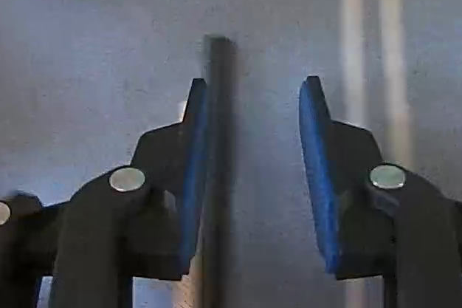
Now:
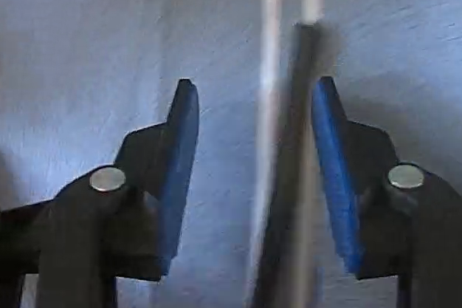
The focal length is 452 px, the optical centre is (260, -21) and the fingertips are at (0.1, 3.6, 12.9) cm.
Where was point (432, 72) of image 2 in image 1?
out of view
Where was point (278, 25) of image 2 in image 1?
[358, 58]
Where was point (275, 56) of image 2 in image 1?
[357, 88]
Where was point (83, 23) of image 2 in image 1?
[146, 62]
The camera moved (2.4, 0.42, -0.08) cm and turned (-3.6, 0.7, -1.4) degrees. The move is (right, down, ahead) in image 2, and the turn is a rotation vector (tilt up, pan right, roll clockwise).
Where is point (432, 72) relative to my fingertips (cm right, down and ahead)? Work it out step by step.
Same point in image 1: out of view, so can't triangulate
Depth by eye ≈ 12.2 cm
Right of the camera ≈ 5.0 cm
Down from the camera ≈ 2.7 cm
Offset = (right, down, depth) - fingertips = (5.0, 2.7, 12.2) - (0.1, 3.6, 12.9) = (4.9, -0.9, -0.7) cm
Would closing now pinch that exact spot? maybe
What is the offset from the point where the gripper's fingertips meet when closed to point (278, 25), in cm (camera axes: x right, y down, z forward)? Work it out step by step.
Same point in image 1: (358, 58)
Lens distortion: small
Corrected for the turn = (358, 58) rotated by (3.6, -0.7, 1.4) degrees = (350, 31)
Shift in x = 350 - 278 = 72 px
Pixels from centre = 350 - 260 = 90 px
Depth = (focal length × move right - pixels from centre × move ahead) / shift = (452 × 2.4 - 90 × (-0.08)) / 72 = (1084.8 - (-7.2)) / 72 = 1092 / 72 = 15.2 cm
Right of the camera = (x - centre x) × depth / focal length = (278 - 260) × 15.2 / 452 = 0.6 cm
Down from the camera = (y - centre y) × depth / focal length = (25 - (-21)) × 15.2 / 452 = 1.5 cm
Offset = (right, down, depth) - fingertips = (0.6, 1.5, 15.2) - (0.1, 3.6, 12.9) = (0.5, -2.1, 2.3) cm
Would closing now pinch that exact spot? no
